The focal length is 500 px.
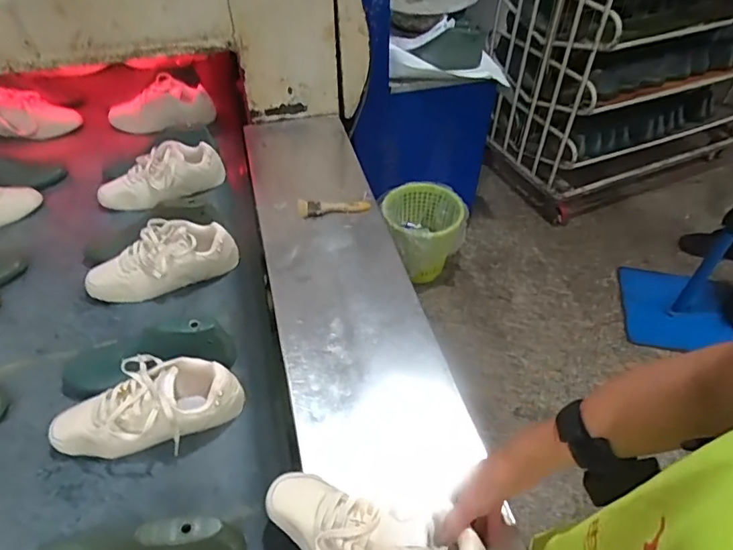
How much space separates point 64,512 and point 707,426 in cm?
72.5

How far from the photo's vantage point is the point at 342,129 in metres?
1.190

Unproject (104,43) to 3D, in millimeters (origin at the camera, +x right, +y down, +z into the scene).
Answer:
(-532, -470, 1009)

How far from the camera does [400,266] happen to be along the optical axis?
33.65 inches

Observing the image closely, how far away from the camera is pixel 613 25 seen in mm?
1424

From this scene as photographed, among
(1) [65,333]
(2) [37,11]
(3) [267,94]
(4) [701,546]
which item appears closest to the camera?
(4) [701,546]

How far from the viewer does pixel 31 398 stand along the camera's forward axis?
0.742 m

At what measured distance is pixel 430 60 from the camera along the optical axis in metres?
1.422

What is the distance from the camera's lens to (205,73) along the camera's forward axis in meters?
1.317

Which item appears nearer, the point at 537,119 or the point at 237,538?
the point at 237,538

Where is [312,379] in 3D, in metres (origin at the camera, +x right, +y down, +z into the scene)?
(-0.080, 0.154, 0.729)

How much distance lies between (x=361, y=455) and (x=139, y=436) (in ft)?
0.974

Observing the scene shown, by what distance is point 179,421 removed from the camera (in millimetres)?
650

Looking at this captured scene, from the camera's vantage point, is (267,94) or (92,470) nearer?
(92,470)

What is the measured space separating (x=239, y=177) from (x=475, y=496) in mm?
930

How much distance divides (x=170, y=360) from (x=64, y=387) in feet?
0.641

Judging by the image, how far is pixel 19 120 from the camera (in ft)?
3.941

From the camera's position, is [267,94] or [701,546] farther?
[267,94]

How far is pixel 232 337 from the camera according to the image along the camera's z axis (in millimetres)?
794

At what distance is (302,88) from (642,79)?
1.113 metres

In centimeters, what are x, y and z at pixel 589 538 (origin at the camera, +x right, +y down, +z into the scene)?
(16.4, 19.3, 36.3)

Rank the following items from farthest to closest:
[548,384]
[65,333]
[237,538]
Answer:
[548,384]
[65,333]
[237,538]

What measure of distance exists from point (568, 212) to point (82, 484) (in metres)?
1.790
